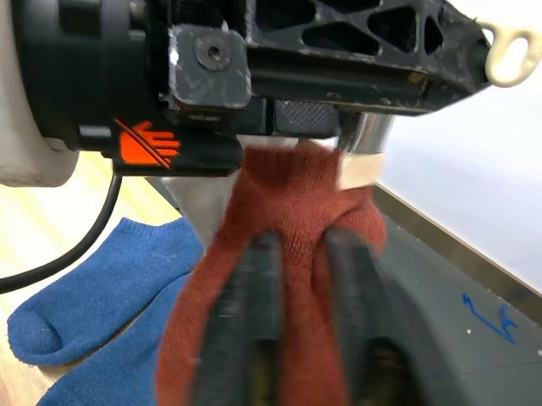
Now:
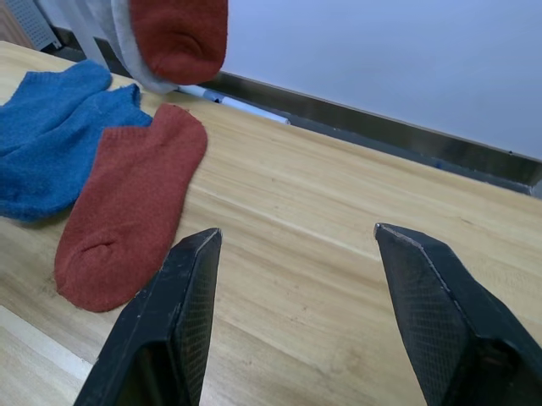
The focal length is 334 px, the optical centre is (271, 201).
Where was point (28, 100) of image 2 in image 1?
[115, 257]
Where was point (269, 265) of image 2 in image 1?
out of view
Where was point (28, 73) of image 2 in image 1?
[123, 219]
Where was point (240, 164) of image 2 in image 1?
out of view
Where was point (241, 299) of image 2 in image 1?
out of view
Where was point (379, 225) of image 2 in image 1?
on the gripper
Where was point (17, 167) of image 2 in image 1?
[80, 394]
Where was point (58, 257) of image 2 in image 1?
out of view
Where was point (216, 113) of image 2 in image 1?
hidden
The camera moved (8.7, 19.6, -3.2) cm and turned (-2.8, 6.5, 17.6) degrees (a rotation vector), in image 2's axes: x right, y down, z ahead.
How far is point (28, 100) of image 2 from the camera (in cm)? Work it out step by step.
Same point in image 1: (115, 257)
Lens distortion: small
With the camera's turn undone = (115, 257) rotated by (2.8, -6.5, -17.6) degrees = (92, 296)
Parallax in y = 296 - 100 = 196 px
Pixels from centre = 296 - 201 = 95 px
Depth = (focal length * move down - pixels from centre * move ahead) / parallax = (334 * 19.6 - 95 * (-3.2)) / 196 = (6546.4 - (-304)) / 196 = 6850.4 / 196 = 35.0 cm
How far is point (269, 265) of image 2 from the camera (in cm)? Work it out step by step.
Same point in image 1: out of view, so can't triangulate
Depth ~ 22.6 cm
